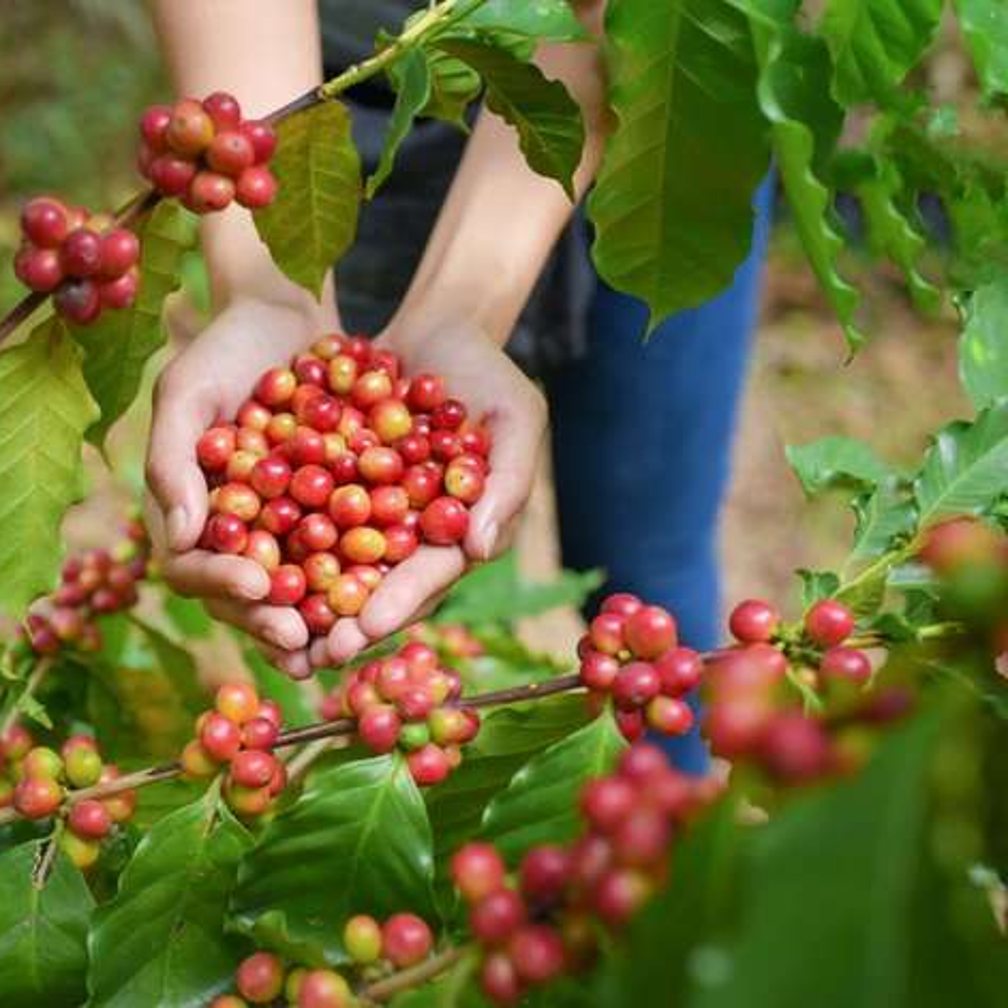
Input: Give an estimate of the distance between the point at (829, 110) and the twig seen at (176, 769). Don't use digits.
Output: thirty-two centimetres
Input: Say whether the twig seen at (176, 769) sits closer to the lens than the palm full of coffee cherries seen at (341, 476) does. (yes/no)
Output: yes
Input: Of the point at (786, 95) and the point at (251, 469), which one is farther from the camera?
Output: the point at (251, 469)
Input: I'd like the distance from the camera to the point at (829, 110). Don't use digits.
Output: sixty-eight centimetres
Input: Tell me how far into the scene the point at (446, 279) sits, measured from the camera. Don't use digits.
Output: one hundred three centimetres
